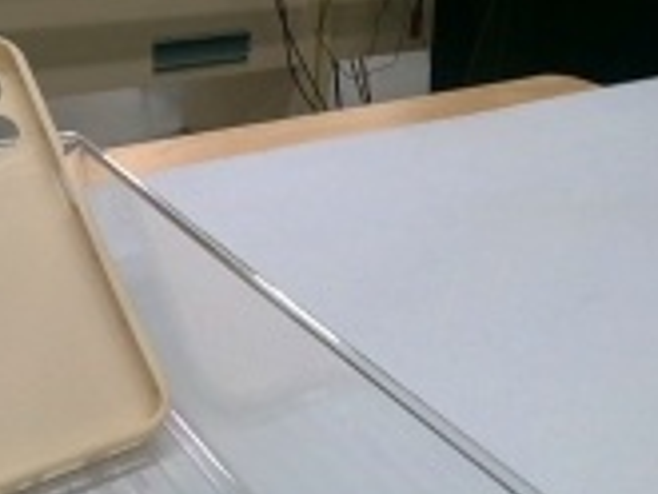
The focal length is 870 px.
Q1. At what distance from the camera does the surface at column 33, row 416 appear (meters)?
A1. 0.274 m

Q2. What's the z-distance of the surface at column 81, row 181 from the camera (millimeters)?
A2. 311 mm

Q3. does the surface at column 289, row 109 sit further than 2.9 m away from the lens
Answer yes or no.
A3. no

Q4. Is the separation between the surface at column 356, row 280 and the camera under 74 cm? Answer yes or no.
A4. yes

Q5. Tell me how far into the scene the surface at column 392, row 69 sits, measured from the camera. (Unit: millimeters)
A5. 2007 mm

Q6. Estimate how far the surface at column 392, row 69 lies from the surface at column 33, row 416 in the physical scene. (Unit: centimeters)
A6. 181.1 cm

